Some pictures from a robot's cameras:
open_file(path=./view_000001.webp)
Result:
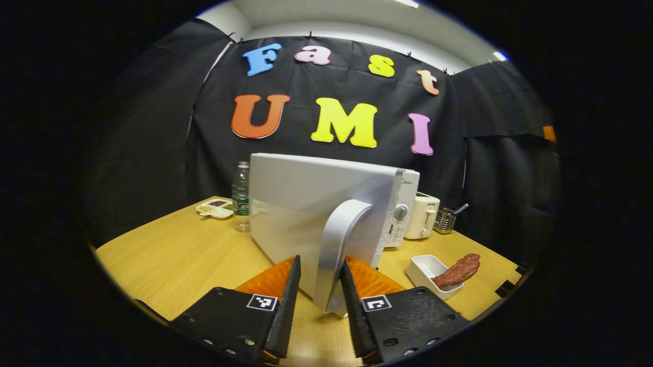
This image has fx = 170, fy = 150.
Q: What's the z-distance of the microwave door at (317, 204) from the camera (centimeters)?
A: 16.0 centimeters
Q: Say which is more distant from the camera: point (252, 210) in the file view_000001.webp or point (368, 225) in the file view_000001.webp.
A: point (252, 210) in the file view_000001.webp
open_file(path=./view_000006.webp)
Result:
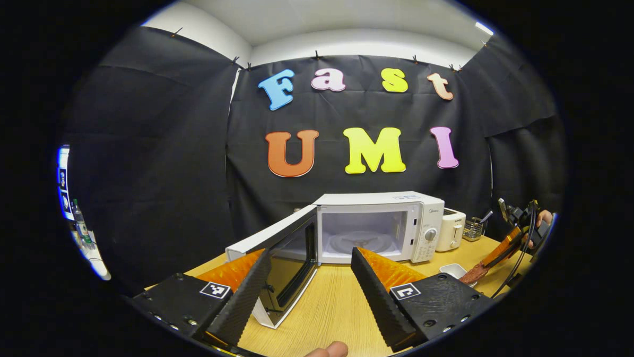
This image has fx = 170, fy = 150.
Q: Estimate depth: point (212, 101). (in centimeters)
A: 77.3 centimeters
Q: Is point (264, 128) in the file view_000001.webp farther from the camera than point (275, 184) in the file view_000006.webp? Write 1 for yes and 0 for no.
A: 0
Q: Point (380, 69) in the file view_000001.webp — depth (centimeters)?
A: 74.2 centimeters
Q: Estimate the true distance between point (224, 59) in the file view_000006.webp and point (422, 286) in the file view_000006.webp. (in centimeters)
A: 144.3 centimeters
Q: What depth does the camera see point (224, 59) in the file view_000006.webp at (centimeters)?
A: 77.8 centimeters
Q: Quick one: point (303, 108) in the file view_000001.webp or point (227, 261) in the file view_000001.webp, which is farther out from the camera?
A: point (303, 108) in the file view_000001.webp
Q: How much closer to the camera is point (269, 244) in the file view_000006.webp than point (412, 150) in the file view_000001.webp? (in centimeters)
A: 59.2 centimeters
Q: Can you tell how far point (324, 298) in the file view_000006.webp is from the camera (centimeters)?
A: 30.4 centimeters
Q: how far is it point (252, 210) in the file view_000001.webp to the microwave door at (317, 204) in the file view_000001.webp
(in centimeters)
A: 20.9 centimeters
